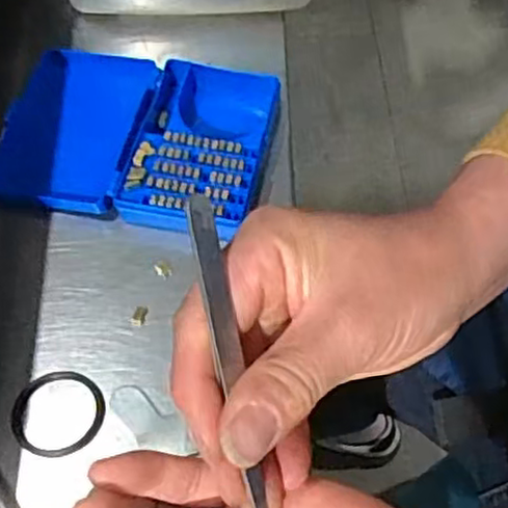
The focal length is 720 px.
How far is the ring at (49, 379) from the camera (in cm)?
33.6
